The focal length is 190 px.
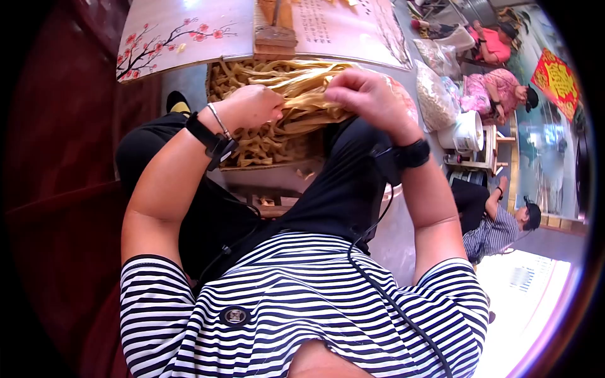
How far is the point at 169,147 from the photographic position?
22.3cm

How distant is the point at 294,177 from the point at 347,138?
404mm

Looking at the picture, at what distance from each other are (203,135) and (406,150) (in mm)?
291

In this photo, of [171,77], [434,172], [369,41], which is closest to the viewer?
[434,172]

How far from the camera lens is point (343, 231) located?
0.37 m

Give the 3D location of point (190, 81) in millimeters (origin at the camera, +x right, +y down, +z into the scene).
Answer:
(-429, -378, 627)

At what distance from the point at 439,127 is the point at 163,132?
60.30 inches

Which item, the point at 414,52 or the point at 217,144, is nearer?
the point at 217,144

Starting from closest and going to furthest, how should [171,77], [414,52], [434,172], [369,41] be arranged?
[434,172]
[369,41]
[171,77]
[414,52]

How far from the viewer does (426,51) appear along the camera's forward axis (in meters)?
1.10

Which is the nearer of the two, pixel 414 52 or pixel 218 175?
pixel 218 175

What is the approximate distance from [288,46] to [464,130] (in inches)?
57.08

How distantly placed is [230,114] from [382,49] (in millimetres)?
343

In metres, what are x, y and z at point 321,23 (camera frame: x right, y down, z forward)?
(0.045, -0.272, 0.267)

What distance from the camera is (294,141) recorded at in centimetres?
55.8

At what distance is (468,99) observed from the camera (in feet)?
3.31

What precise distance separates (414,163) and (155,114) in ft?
2.54

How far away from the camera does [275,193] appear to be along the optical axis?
2.411 feet

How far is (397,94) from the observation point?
1.553 feet

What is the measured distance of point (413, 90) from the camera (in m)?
1.18

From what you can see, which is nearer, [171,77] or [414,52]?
[171,77]

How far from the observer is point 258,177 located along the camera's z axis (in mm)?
727

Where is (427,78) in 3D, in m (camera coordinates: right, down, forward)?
(0.920, -0.682, 1.000)
